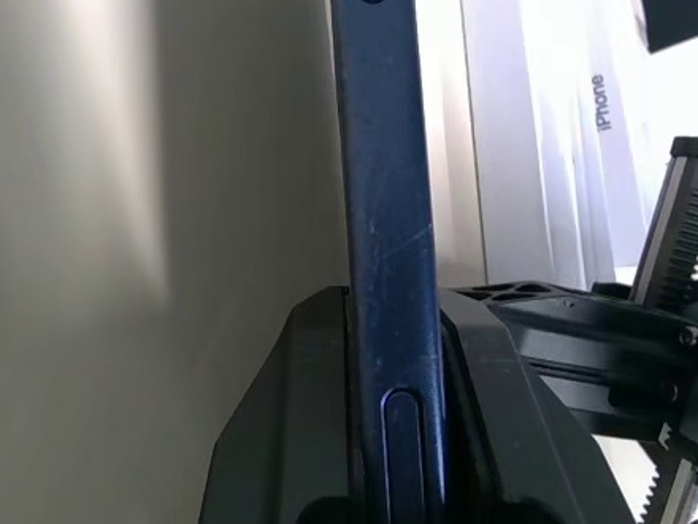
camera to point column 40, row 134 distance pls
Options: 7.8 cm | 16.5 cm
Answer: 7.8 cm
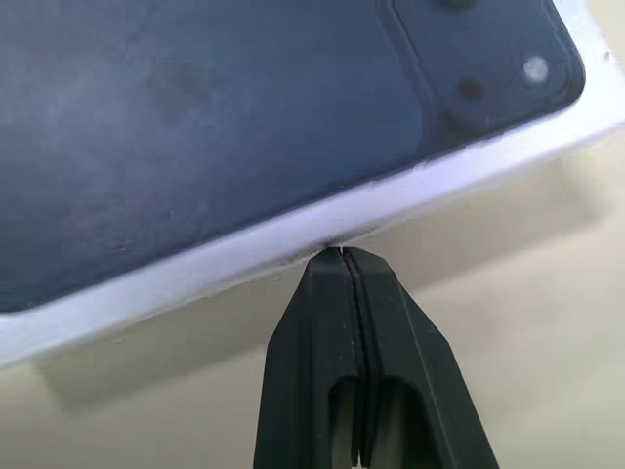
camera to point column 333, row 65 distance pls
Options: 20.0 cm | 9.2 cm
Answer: 9.2 cm
